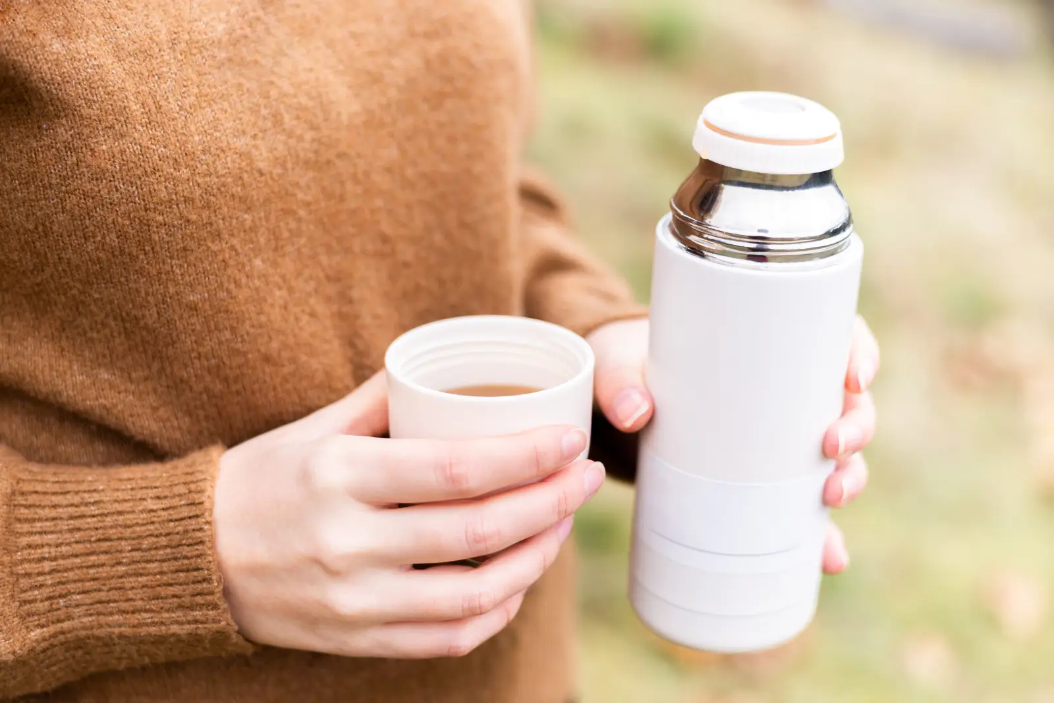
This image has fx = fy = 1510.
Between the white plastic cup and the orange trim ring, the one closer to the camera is the orange trim ring.
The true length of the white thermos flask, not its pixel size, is 20.5 cm.
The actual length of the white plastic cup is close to 7.8 cm.
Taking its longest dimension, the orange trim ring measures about 4.5 cm.
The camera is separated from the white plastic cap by 52.1 cm.
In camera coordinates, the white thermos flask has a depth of 55.0 cm.
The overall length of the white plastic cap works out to 5.1 cm.
